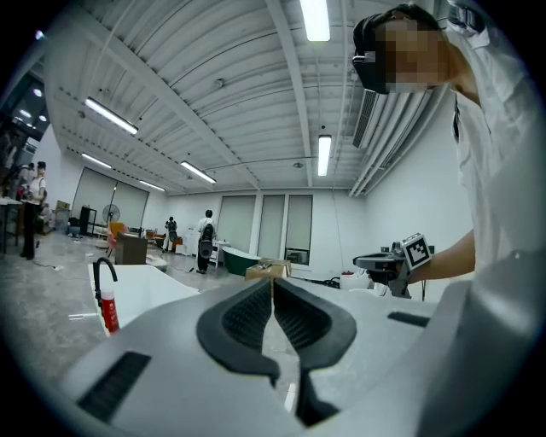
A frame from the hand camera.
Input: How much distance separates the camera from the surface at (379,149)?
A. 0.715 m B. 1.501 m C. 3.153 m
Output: B. 1.501 m
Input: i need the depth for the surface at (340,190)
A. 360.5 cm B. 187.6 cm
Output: A. 360.5 cm
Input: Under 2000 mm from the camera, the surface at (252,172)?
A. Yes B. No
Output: B. No
